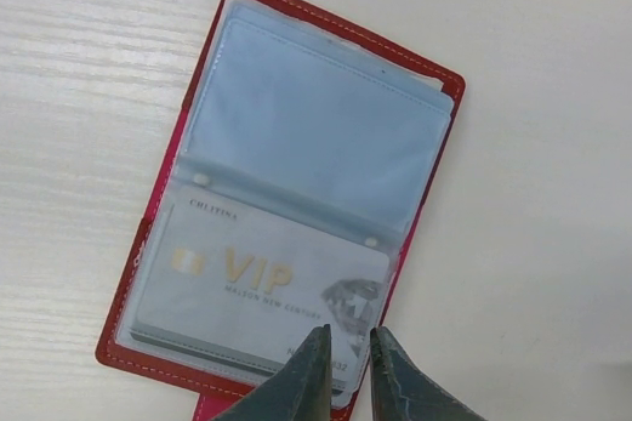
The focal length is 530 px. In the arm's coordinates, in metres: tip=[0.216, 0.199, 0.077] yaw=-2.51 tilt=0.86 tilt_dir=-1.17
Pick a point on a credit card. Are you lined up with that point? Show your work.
Credit card: pixel (252, 278)
Going straight down, the gripper lands at: (312, 311)
Error right in the picture ≈ -0.022 m
Error up in the picture ≈ 0.014 m
Picture right, in the arm's axes = (cos(yaw), sin(yaw)) = (cos(-2.51), sin(-2.51)) = (-0.807, -0.590)
Picture up, in the arm's axes = (-sin(yaw), cos(yaw)) = (0.590, -0.807)
Move = error right · picture right + error up · picture up = -0.022 · (-0.807, -0.590) + 0.014 · (0.590, -0.807) = (0.026, 0.002) m
Target = tip + move = (0.216, 0.199) + (0.026, 0.002) = (0.242, 0.201) m
Distance to move = √(0.026² + 0.002²) = 0.026 m
Lined up (within 0.02 m)? 0.026 ≥ 0.02, so no
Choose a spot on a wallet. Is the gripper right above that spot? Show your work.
Wallet: pixel (273, 239)
Going straight down, the gripper lands at: (312, 311)
Error right in the picture ≈ -0.015 m
Error up in the picture ≈ 0.028 m
Picture right, in the arm's axes = (cos(yaw), sin(yaw)) = (cos(-2.51), sin(-2.51)) = (-0.807, -0.590)
Picture up, in the arm's axes = (-sin(yaw), cos(yaw)) = (0.590, -0.807)
Move = error right · picture right + error up · picture up = -0.015 · (-0.807, -0.590) + 0.028 · (0.590, -0.807) = (0.029, -0.014) m
Target = tip + move = (0.216, 0.199) + (0.029, -0.014) = (0.245, 0.185) m
Distance to move = √(0.029² + (-0.014)²) = 0.032 m
Lined up (within 0.02 m)? 0.032 ≥ 0.02, so no
